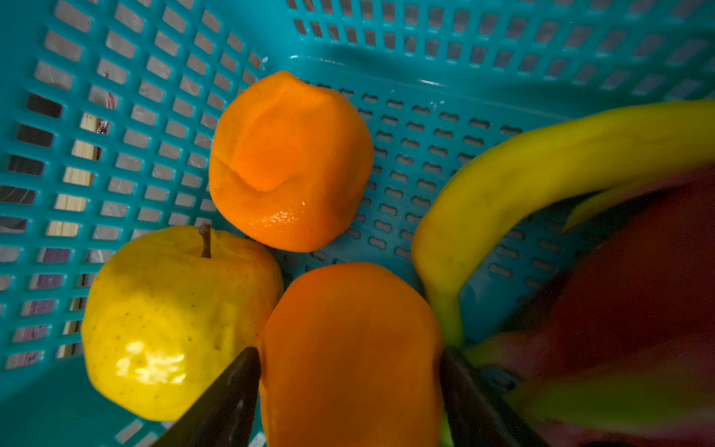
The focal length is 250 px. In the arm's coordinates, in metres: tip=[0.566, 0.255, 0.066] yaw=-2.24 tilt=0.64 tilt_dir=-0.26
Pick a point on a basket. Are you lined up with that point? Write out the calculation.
Basket: pixel (154, 116)
Going straight down, the gripper lands at: (346, 359)
Error right in the picture ≈ -0.091 m
Error up in the picture ≈ 0.097 m
Picture right, in the arm's axes = (cos(yaw), sin(yaw)) = (cos(-2.24), sin(-2.24)) = (-0.620, -0.784)
Picture up, in the arm's axes = (-sin(yaw), cos(yaw)) = (0.784, -0.620)
Move = error right * picture right + error up * picture up = -0.091 * (-0.620, -0.784) + 0.097 * (0.784, -0.620) = (0.132, 0.011) m
New position = tip + move = (0.566, 0.255) + (0.132, 0.011) = (0.698, 0.266) m
Distance to move = sqrt(0.132^2 + 0.011^2) = 0.132 m
Lined up (within 0.02 m)? 0.132 >= 0.02, so no
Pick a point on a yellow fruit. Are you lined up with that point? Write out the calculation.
Yellow fruit: pixel (174, 317)
Going straight down, the gripper lands at: (346, 359)
Error right in the picture ≈ -0.052 m
Error up in the picture ≈ 0.017 m
Picture right, in the arm's axes = (cos(yaw), sin(yaw)) = (cos(-2.24), sin(-2.24)) = (-0.620, -0.784)
Picture up, in the arm's axes = (-sin(yaw), cos(yaw)) = (0.784, -0.620)
Move = error right * picture right + error up * picture up = -0.052 * (-0.620, -0.784) + 0.017 * (0.784, -0.620) = (0.046, 0.030) m
New position = tip + move = (0.566, 0.255) + (0.046, 0.030) = (0.612, 0.285) m
Distance to move = sqrt(0.046^2 + 0.030^2) = 0.055 m
Lined up (within 0.02 m)? 0.055 >= 0.02, so no
